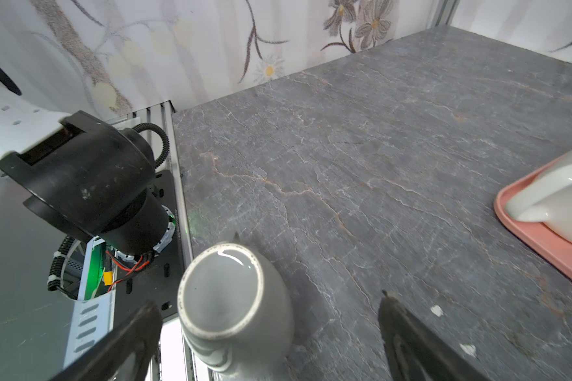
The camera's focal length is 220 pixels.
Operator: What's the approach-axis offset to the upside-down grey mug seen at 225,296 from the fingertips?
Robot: 2.8 cm
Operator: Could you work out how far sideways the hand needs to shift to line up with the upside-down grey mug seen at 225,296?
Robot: 2.4 cm to the left
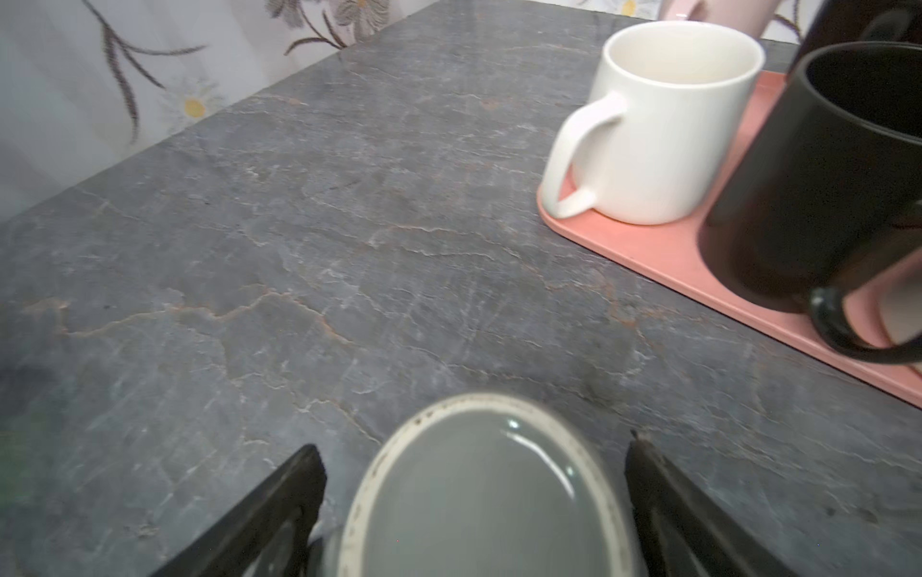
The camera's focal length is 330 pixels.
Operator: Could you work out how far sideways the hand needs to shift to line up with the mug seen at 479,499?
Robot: 0.2 cm to the right
